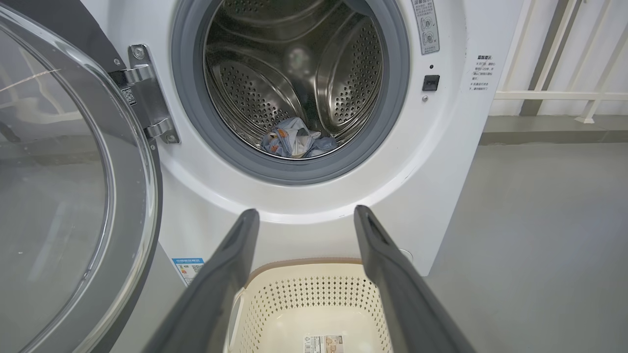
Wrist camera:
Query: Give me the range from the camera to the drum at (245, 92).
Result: 64.1cm
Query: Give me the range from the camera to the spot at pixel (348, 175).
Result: 39.7cm
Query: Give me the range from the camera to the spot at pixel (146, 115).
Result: 29.4cm
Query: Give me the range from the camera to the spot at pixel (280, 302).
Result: 48.4cm
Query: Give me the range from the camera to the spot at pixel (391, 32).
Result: 28.7cm
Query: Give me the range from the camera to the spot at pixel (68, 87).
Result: 18.5cm
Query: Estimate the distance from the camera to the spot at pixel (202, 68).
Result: 32.3cm
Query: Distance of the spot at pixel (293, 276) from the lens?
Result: 45.9cm
